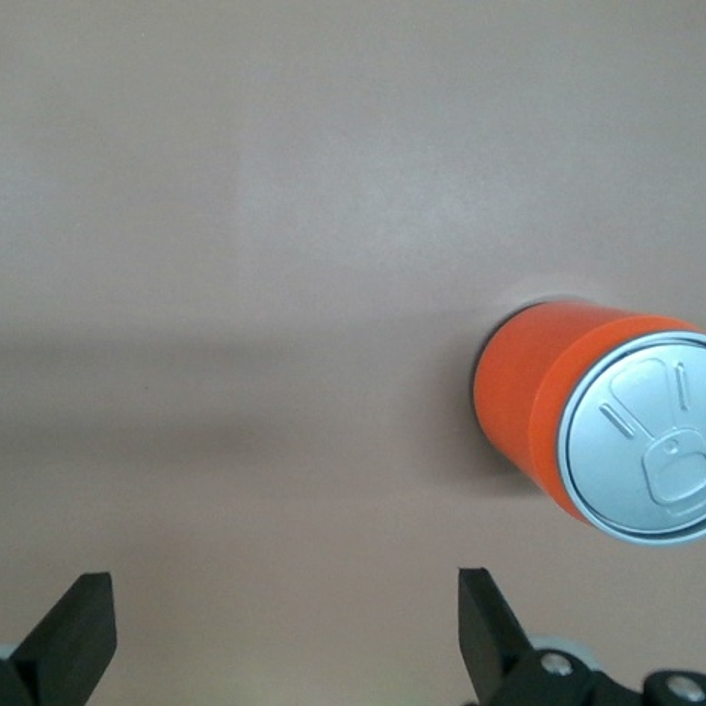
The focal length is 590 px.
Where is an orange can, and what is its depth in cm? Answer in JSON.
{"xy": [640, 419], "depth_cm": 42.5}
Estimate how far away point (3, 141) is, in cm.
57.2
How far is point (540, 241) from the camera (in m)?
0.598
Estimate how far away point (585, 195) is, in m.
0.591
